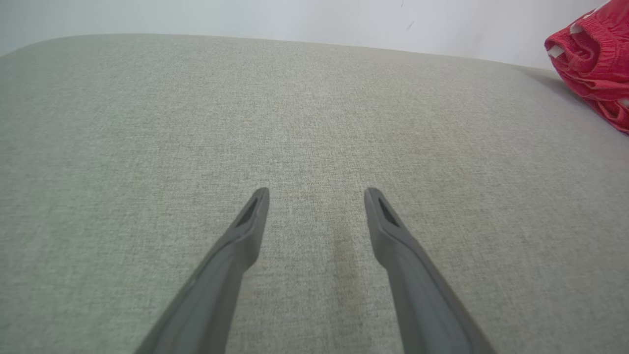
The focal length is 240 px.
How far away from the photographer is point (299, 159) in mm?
155

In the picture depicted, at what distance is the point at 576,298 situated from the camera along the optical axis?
122 millimetres

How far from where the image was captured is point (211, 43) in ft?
0.918

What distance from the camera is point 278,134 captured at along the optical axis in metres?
0.168

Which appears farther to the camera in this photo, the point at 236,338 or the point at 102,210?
the point at 102,210

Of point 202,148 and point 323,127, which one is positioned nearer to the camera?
point 202,148

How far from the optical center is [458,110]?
21.7 cm

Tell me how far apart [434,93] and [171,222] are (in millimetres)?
245

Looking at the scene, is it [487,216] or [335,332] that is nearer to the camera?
[335,332]

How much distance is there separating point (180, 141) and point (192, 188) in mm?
41

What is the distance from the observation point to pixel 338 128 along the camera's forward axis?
179mm

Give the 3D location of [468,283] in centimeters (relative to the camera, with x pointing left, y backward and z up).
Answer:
(-7.9, -11.9, -5.7)

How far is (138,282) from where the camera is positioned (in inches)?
4.11

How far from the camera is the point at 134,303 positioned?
3.94 inches

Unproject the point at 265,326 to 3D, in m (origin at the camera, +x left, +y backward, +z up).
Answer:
(0.020, -0.100, -0.065)

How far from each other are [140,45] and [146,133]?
18.0 centimetres

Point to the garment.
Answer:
[594, 54]

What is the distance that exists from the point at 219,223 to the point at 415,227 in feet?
0.347
